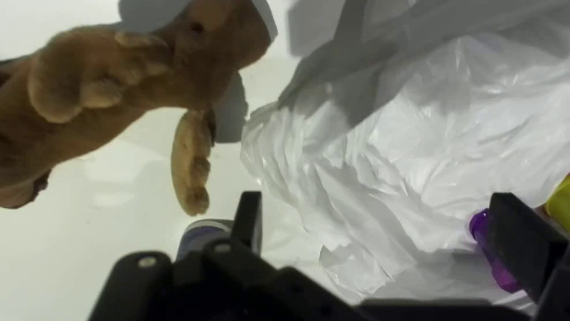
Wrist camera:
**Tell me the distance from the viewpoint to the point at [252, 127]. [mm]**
About 292 millimeters

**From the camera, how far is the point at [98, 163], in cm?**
About 31.0 centimeters

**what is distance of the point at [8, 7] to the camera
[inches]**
About 9.7 inches

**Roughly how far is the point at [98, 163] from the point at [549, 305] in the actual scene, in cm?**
About 29.5 centimeters

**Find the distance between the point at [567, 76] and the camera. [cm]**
About 26.4 centimeters

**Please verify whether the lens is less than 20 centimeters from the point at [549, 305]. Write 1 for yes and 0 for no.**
1

